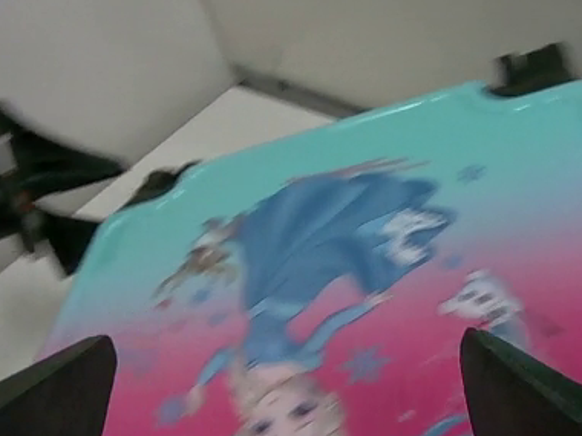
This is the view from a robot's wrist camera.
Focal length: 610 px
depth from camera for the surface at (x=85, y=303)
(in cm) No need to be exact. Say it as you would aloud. forty centimetres
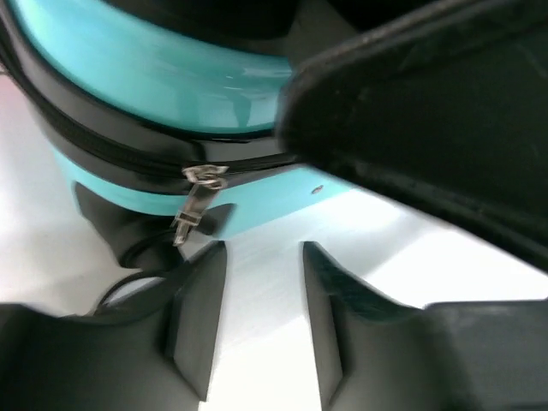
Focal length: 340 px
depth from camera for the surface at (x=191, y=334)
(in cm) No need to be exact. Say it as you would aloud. eight centimetres
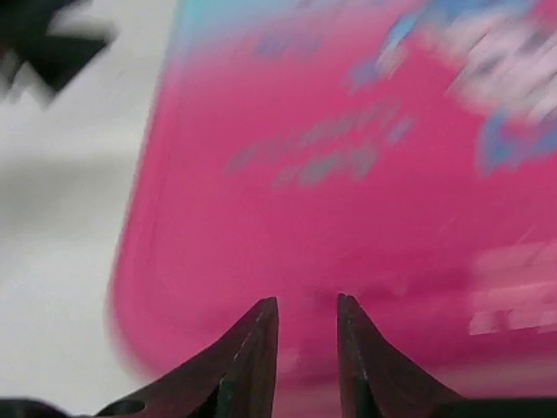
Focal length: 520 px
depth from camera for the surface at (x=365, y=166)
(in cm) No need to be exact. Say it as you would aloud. twenty-two centimetres
